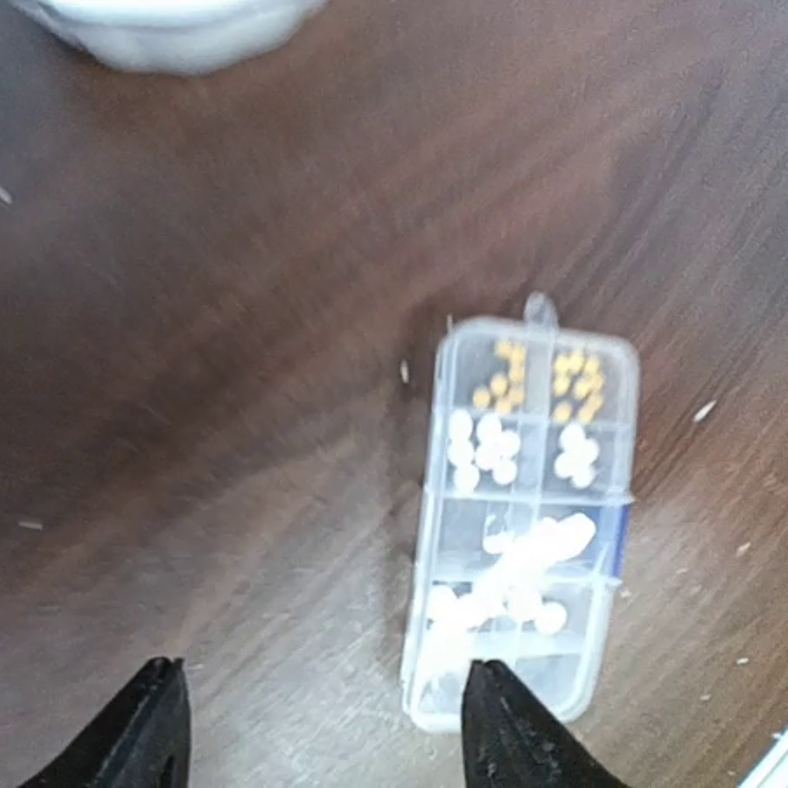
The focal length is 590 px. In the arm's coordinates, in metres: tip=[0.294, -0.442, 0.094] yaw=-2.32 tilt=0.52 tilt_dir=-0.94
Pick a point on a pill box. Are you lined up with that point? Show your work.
Pill box: pixel (521, 530)
Spot straight below the gripper: (298, 575)
Offset right in the image ≈ 0.073 m
Offset up in the image ≈ 0.012 m
Image right, in the arm's axes = (cos(yaw), sin(yaw)) = (cos(-2.32), sin(-2.32)) = (-0.681, -0.732)
Image up, in the arm's axes = (-sin(yaw), cos(yaw)) = (0.732, -0.681)
Move = offset right × image right + offset up × image up = 0.073 × (-0.681, -0.732) + 0.012 × (0.732, -0.681) = (-0.041, -0.062) m
Target = tip + move = (0.294, -0.442) + (-0.041, -0.062) = (0.253, -0.504) m
Length of the move = √((-0.041)² + (-0.062)²) = 0.074 m
Lined up (within 0.02 m)? 0.074 ≥ 0.02, so no
